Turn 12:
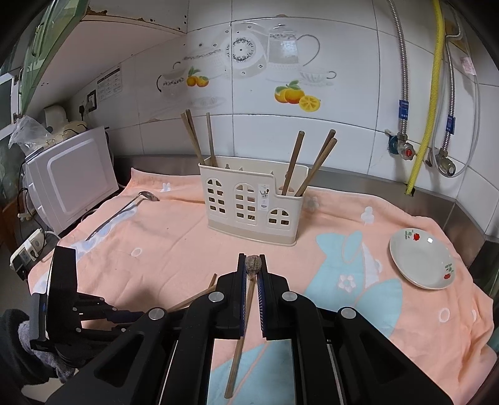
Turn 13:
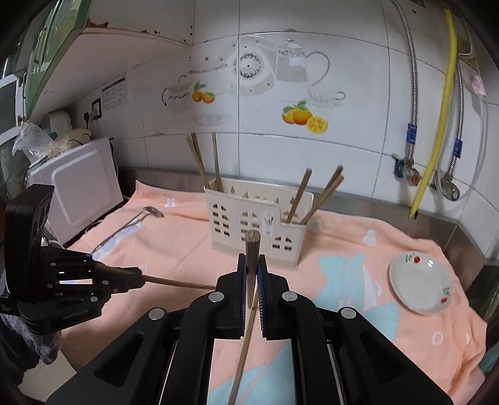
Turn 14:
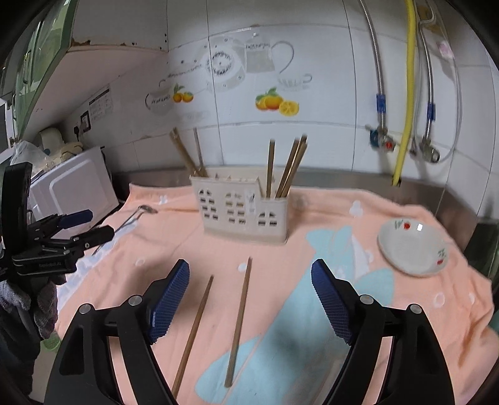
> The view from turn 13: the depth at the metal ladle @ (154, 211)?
Maybe 495 mm.
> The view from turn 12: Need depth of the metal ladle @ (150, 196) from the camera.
Depth: 482 mm.
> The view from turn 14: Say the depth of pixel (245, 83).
369 mm or so.
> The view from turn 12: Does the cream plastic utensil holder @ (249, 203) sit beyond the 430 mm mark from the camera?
No
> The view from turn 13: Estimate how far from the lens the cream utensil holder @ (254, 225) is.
335 mm or so.
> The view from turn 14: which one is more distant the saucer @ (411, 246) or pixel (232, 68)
Pixel (232, 68) sits farther back.
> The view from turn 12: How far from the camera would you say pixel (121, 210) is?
The camera is 437 mm from pixel (121, 210).
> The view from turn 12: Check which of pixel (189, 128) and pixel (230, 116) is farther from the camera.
Pixel (230, 116).
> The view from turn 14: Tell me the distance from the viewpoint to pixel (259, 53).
Estimated at 319 mm.
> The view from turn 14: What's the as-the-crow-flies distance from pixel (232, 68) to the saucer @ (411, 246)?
Around 577 mm, point to point.
